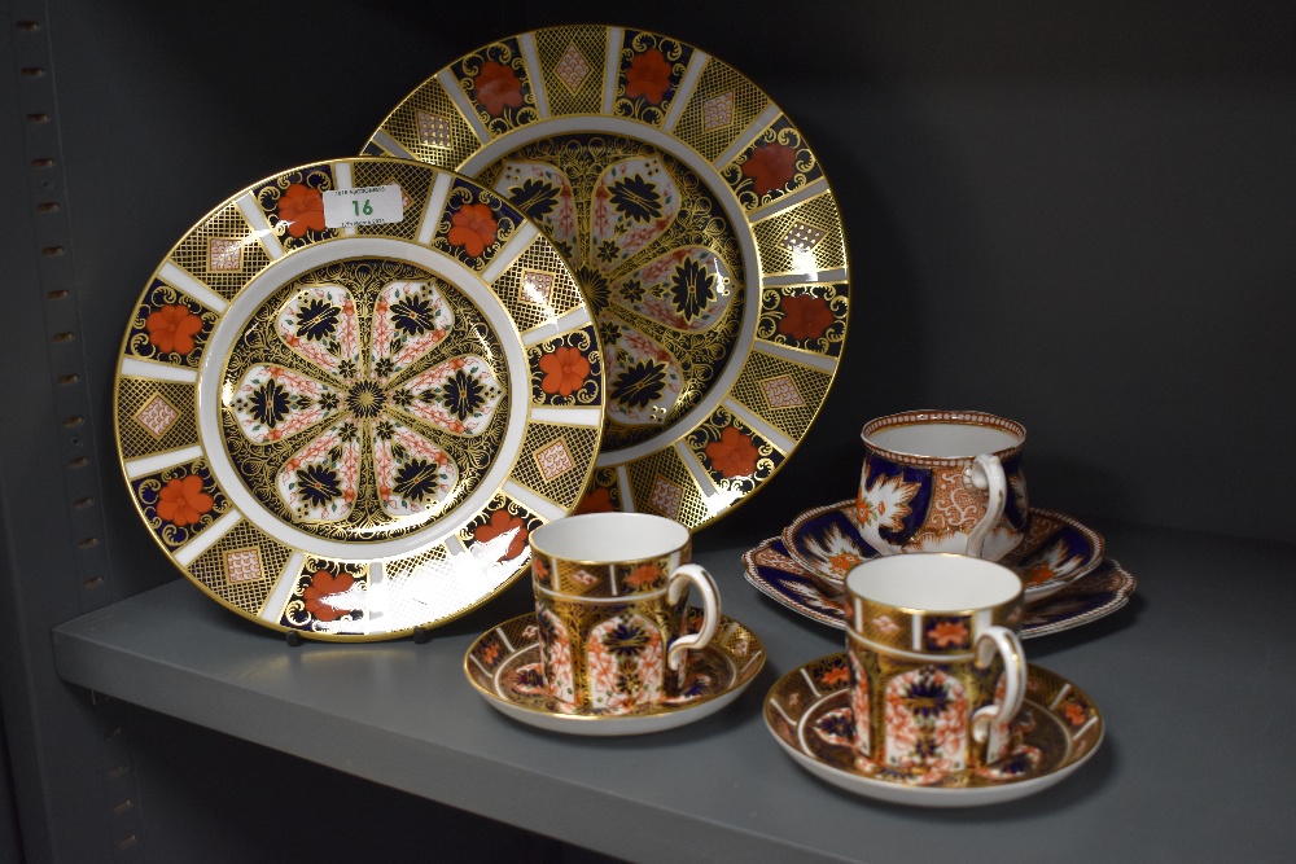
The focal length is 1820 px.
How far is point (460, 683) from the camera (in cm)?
75.7
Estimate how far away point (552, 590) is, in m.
0.71
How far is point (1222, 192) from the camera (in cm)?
84.6
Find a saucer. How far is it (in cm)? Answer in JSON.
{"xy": [1038, 615], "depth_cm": 77.0}
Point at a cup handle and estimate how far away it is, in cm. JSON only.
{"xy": [1010, 675], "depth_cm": 64.6}
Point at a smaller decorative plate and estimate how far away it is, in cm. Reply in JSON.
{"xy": [359, 399], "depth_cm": 82.0}
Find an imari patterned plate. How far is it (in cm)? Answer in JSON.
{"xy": [661, 244], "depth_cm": 89.0}
